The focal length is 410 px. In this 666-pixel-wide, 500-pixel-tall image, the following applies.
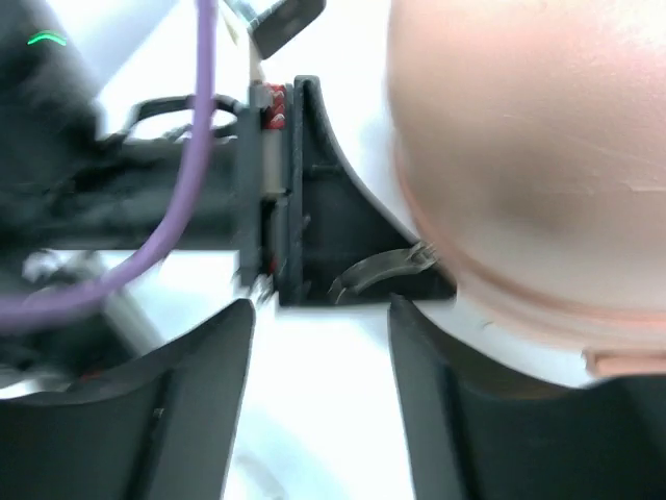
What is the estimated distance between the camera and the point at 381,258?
0.183m

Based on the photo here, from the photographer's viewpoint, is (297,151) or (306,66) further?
(306,66)

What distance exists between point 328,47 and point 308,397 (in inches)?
14.17

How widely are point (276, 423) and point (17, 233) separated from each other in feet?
0.685

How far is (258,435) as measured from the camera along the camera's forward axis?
0.979ft

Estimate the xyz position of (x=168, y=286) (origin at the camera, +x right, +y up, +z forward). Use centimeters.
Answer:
(-15.9, -3.5, 38.3)

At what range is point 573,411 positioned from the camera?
39 millimetres

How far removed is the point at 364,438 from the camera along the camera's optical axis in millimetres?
272

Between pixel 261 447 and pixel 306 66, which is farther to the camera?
pixel 306 66

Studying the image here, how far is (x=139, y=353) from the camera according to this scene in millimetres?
363

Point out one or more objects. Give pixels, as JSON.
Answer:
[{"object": "luggage shell", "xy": [520, 156]}]

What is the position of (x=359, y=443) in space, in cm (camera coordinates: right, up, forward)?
(1.7, -13.1, 27.2)

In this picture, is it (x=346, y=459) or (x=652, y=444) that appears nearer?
(x=652, y=444)

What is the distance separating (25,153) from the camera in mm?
145

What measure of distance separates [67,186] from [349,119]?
0.275m

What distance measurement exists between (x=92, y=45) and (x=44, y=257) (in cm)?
46.7

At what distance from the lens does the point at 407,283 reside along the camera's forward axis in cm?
18.5

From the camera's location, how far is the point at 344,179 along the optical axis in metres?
0.178
